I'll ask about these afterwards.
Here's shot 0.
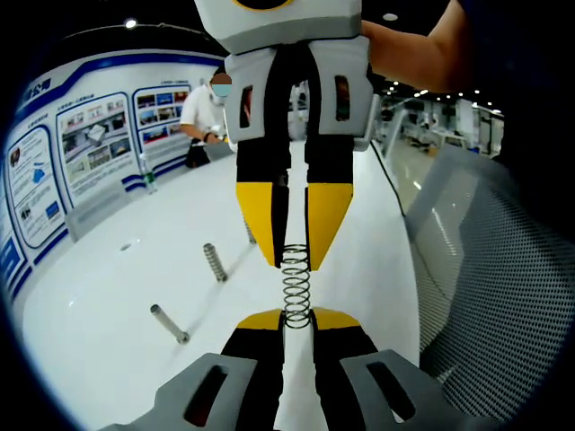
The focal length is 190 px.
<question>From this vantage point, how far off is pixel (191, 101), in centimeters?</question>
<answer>About 109.8 centimeters</answer>
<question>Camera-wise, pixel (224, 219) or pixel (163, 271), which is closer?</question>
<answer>Pixel (163, 271)</answer>
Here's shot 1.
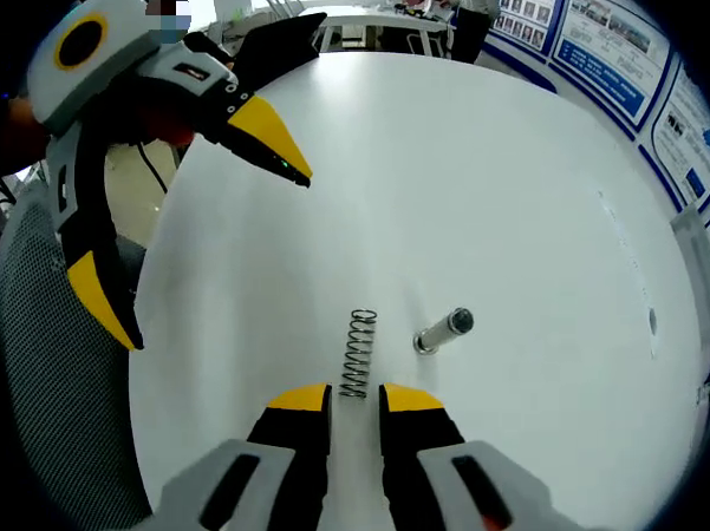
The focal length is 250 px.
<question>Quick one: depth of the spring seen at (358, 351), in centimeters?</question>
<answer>About 14.2 centimeters</answer>
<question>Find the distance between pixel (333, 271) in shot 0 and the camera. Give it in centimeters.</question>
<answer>About 23.3 centimeters</answer>
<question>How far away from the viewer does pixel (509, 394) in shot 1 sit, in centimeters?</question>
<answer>About 12.7 centimeters</answer>
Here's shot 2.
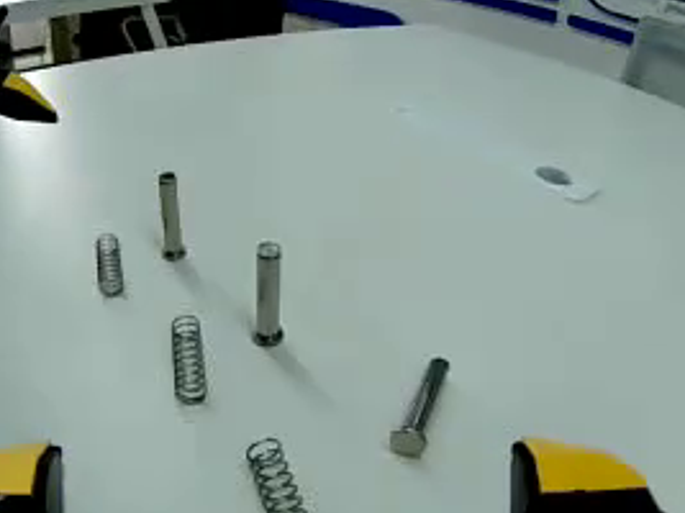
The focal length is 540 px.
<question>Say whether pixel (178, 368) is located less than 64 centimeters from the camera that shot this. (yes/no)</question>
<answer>Yes</answer>
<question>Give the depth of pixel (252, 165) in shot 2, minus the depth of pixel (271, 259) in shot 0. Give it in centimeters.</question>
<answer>37.5 centimeters</answer>
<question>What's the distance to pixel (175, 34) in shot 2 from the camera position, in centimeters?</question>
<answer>About 229.0 centimeters</answer>
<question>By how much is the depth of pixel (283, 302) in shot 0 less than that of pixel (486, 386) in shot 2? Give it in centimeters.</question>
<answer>7.2 centimeters</answer>
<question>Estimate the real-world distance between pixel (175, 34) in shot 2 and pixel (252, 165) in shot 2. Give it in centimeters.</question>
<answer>About 216.3 centimeters</answer>
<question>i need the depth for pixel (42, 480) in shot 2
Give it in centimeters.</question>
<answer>About 8.1 centimeters</answer>
